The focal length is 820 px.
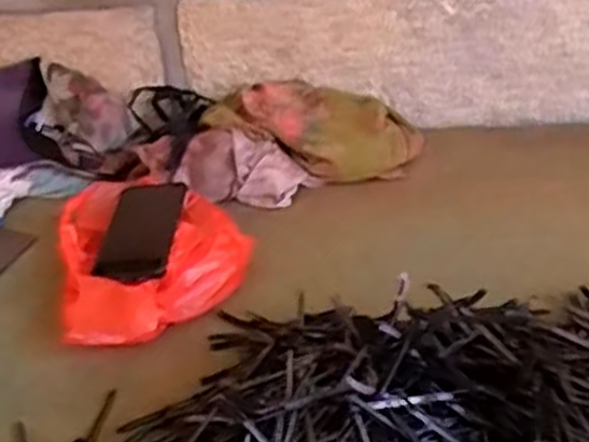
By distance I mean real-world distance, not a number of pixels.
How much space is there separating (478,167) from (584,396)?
1.745 ft

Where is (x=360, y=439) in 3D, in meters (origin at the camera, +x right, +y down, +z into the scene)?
(0.041, 0.137, 0.513)

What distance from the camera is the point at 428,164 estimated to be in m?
1.020

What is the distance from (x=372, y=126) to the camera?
101.9 centimetres

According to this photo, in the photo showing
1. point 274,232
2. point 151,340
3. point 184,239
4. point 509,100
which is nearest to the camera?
point 151,340

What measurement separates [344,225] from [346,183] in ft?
0.233

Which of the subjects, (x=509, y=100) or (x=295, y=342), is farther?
(x=509, y=100)

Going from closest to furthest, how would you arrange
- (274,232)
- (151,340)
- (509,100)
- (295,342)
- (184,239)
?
(295,342) < (151,340) < (184,239) < (274,232) < (509,100)

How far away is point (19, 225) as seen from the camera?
1013 millimetres

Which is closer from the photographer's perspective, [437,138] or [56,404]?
[56,404]

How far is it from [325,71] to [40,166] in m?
0.402

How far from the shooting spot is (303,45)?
111.7 cm

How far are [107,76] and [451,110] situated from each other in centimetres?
48.6

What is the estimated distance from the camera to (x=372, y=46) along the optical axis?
1.098m

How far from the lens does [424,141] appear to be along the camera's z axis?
1.052 m

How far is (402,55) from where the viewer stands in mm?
1101

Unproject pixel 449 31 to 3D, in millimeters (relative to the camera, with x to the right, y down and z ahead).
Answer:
(205, -249, 1076)

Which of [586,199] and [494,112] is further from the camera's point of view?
[494,112]

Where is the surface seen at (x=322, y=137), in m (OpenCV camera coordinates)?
(0.035, -0.103, 1.013)

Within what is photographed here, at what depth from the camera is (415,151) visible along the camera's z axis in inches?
40.68

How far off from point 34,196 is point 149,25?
280 mm

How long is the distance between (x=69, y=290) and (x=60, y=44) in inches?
18.10

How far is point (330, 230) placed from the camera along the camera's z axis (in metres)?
0.957
